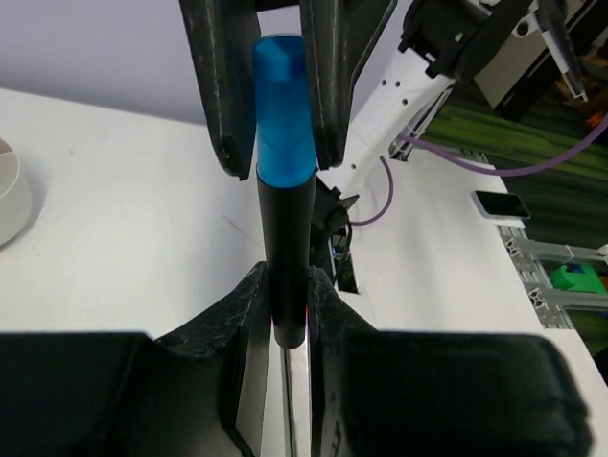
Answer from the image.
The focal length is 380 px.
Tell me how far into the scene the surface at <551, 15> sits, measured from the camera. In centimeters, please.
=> ~59.8 cm.
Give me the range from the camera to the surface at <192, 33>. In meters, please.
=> ~0.075 m.
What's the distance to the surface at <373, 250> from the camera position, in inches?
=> ~27.2 in.
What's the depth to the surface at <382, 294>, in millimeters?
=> ~637 mm.
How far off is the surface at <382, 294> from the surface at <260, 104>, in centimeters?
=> ~58.5 cm.
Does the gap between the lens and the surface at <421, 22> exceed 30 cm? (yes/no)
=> Yes.
